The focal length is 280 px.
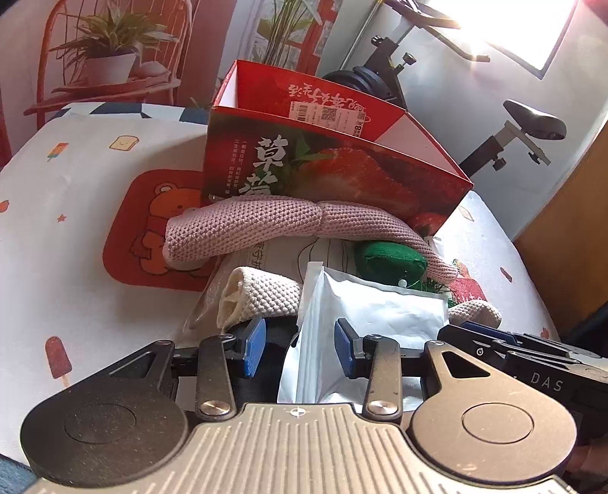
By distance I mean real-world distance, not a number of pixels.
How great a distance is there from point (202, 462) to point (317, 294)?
0.156 metres

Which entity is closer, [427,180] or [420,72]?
[427,180]

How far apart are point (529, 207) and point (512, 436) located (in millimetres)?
1293

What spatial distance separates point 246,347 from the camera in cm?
10.1

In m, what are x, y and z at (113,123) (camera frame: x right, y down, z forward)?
(-0.322, -0.230, 0.374)

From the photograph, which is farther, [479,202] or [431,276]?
[479,202]

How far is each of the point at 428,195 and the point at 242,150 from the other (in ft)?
0.702

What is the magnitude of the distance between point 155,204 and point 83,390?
0.909 ft

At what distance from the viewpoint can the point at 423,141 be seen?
387 millimetres

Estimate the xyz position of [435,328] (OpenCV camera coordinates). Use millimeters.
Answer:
(112, 59, 209)

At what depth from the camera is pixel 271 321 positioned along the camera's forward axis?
18.5cm

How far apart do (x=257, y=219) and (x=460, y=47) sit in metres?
1.330

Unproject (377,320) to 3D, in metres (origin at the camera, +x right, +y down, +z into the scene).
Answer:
(0.055, 0.045, 0.192)

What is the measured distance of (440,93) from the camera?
3.398 ft

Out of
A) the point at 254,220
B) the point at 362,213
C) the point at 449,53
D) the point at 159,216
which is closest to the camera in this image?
the point at 254,220

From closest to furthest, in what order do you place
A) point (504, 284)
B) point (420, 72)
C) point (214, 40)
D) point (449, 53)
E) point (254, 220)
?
point (254, 220) < point (504, 284) < point (214, 40) < point (449, 53) < point (420, 72)

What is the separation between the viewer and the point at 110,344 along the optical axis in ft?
0.605

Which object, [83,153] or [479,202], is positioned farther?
[479,202]

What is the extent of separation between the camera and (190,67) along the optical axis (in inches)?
25.50

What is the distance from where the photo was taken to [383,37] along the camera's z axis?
1.089 meters

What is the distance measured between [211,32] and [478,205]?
0.857 metres

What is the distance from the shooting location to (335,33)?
3.620ft

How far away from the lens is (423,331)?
204 millimetres
